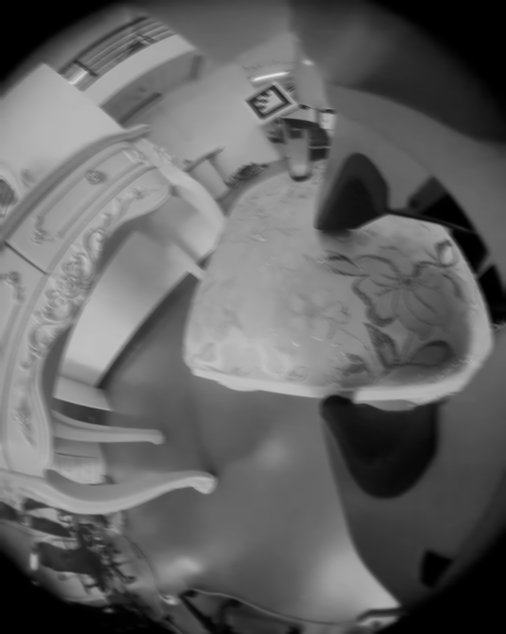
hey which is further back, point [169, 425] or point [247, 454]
point [169, 425]
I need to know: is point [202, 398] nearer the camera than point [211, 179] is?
yes
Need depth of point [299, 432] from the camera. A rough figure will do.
383 mm
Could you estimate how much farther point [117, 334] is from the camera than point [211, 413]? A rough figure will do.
475 mm
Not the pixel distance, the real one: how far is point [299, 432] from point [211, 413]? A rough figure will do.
355 mm
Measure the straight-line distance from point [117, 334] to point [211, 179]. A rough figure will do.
2622 mm
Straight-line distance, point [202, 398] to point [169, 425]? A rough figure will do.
293 mm
